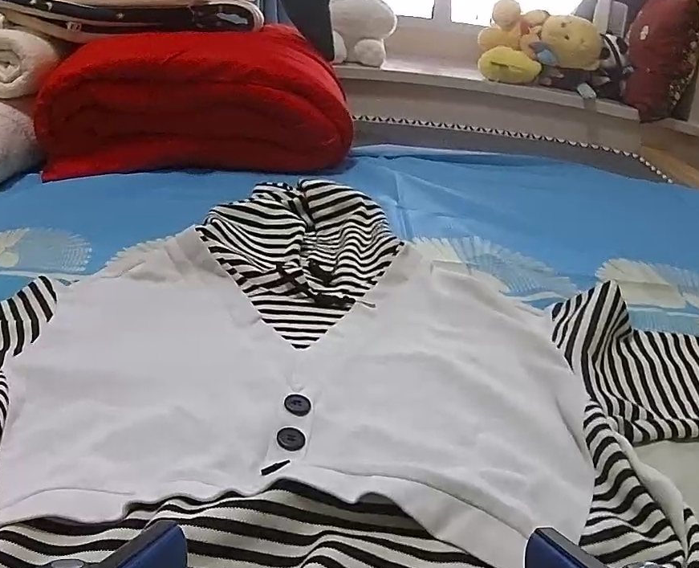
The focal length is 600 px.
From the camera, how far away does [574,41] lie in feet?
4.74

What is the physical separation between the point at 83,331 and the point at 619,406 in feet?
1.52

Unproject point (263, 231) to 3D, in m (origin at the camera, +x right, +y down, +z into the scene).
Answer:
(-0.101, -0.063, 0.707)

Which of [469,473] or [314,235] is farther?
[314,235]

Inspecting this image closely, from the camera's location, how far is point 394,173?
105.0 centimetres

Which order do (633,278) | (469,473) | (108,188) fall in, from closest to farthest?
1. (469,473)
2. (633,278)
3. (108,188)

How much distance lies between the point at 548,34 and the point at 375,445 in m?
1.43

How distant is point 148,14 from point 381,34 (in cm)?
67.5

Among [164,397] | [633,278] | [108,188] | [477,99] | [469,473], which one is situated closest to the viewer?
[469,473]

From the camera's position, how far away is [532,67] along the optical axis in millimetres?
1448

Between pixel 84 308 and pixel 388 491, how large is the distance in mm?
370

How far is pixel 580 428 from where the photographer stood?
405 millimetres

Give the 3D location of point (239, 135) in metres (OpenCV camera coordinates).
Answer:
(-0.187, -0.260, 1.009)

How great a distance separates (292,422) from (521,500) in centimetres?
16.9

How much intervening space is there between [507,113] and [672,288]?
2.894 feet

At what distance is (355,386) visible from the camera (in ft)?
1.53

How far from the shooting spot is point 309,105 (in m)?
0.99

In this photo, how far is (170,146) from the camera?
100.9 cm

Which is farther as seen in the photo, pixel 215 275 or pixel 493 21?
pixel 493 21

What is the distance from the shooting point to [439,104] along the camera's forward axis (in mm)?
1462

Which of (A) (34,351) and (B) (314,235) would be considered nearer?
(A) (34,351)

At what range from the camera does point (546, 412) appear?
0.44 m

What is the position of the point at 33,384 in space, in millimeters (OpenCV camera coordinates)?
(-254, 71, 431)
